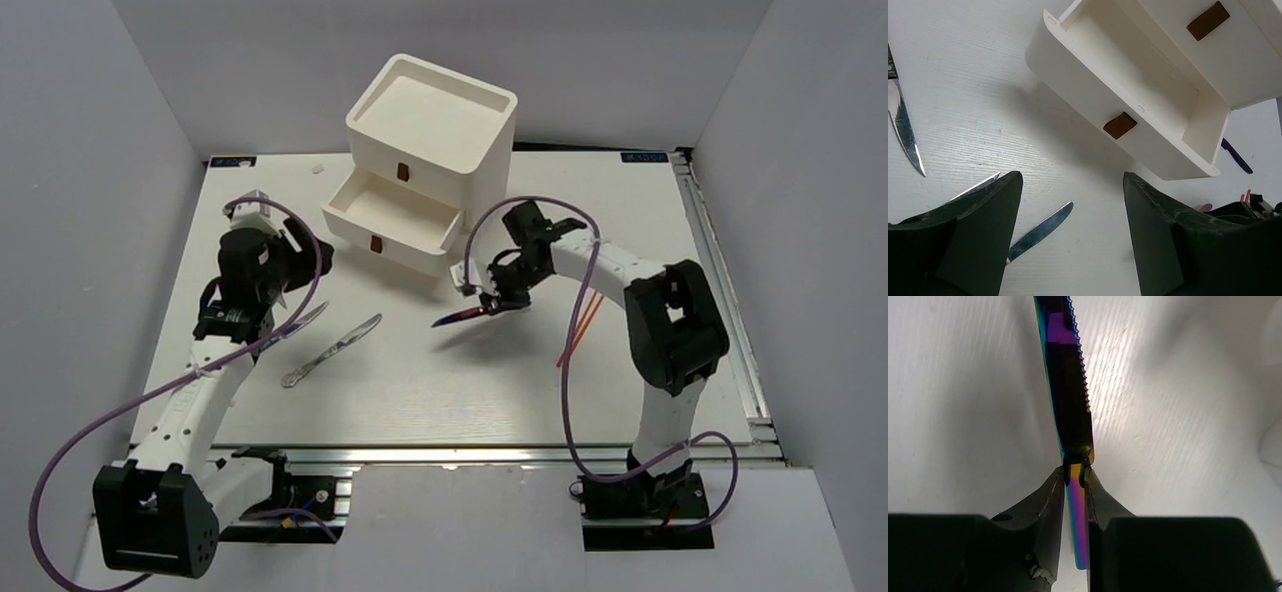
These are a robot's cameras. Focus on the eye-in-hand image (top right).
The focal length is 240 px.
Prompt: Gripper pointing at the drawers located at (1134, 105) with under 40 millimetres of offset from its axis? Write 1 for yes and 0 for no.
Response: 0

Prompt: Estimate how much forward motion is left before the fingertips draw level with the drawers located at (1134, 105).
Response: About 0.115 metres, forward only.

